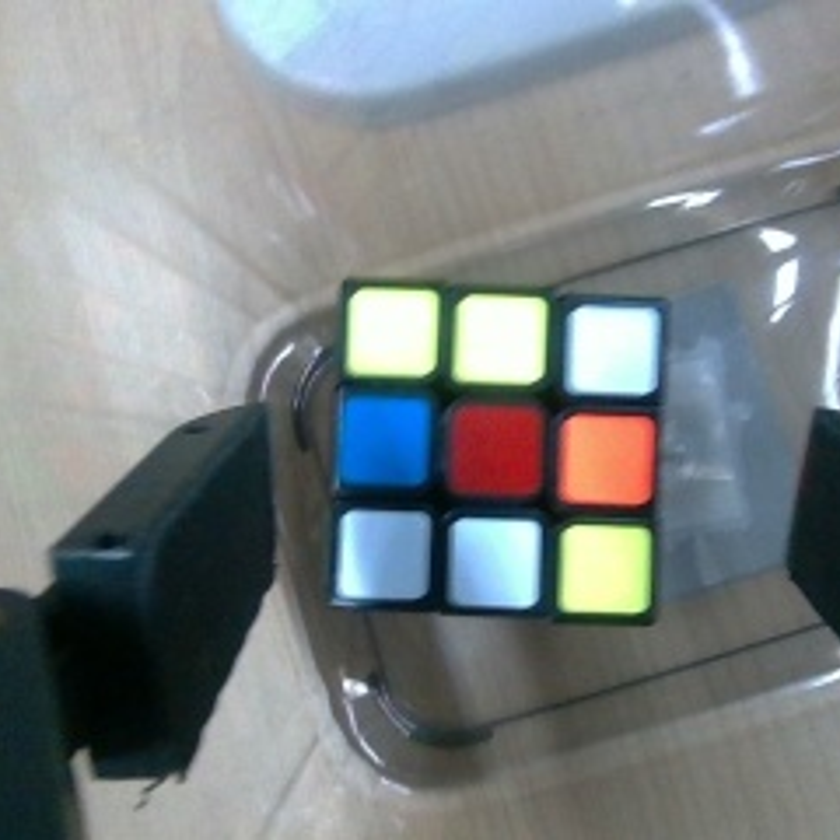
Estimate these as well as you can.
- What's the minimum gripper opening that fits around the colour-tiled puzzle cube near [502, 383] in centimeters? Leave out the unit.
= 5.3
- Compute the depth of the colour-tiled puzzle cube near [502, 383] in camera coordinates. Use centimeters. Leave out the unit.
= 12.9
